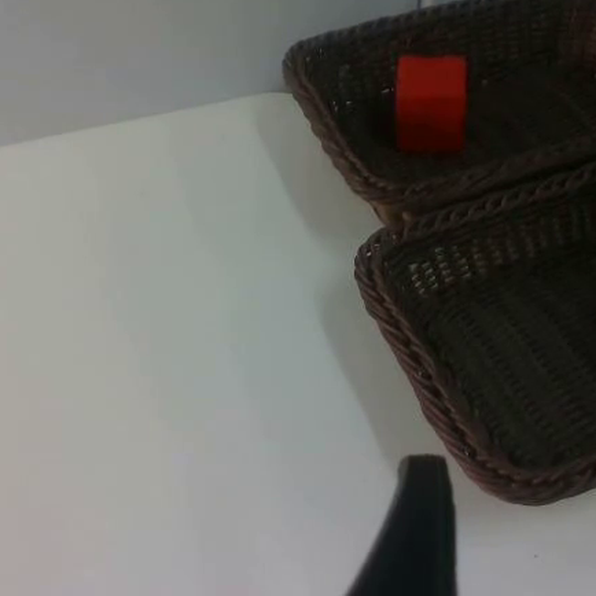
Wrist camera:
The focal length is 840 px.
[request] What's the grasp width for the red cube? Roughly is fine.
[reply] About 5 cm across.
